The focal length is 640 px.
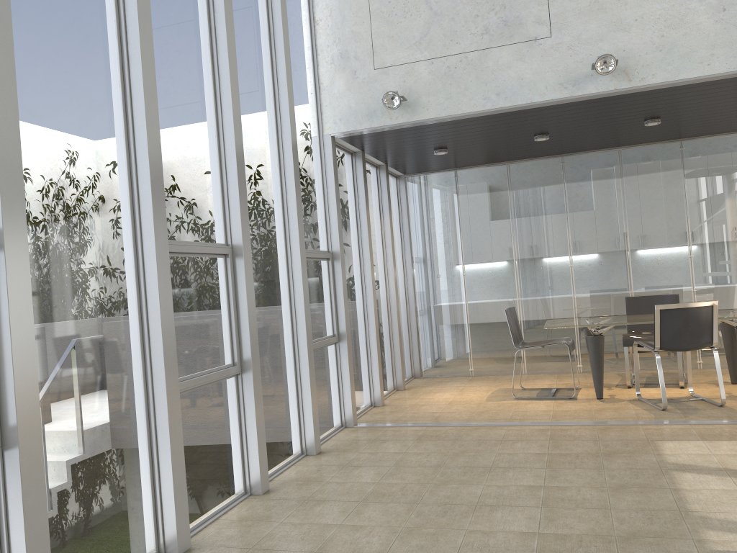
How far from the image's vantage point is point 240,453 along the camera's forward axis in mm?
4106

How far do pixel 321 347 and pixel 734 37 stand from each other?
13.4ft

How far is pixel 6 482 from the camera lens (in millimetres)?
2388

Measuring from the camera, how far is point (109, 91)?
3.17 metres

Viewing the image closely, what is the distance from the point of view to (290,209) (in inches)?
197

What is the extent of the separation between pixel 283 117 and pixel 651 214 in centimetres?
482

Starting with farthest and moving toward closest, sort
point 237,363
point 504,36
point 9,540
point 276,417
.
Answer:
point 504,36 > point 276,417 > point 237,363 > point 9,540

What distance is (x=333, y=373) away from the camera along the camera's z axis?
5.78 meters

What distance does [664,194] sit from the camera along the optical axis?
297 inches

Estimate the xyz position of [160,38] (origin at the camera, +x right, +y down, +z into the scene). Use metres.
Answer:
(-1.18, -1.35, 3.63)

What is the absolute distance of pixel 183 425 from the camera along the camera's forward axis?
11.7ft

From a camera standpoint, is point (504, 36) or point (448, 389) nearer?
point (504, 36)

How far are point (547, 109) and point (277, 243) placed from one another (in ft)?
8.74

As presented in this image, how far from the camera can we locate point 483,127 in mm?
6086

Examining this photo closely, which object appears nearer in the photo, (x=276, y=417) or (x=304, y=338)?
(x=276, y=417)

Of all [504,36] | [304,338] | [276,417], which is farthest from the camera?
[504,36]

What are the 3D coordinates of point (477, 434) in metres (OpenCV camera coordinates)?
(0.89, 1.29, 5.22)

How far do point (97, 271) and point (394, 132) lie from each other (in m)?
3.59

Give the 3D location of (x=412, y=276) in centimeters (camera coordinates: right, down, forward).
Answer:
(59, 0, 849)

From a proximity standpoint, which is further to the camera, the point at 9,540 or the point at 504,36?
the point at 504,36

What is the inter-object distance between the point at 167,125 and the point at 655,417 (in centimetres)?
441

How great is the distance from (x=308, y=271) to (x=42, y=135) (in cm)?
287

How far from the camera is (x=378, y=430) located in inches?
221
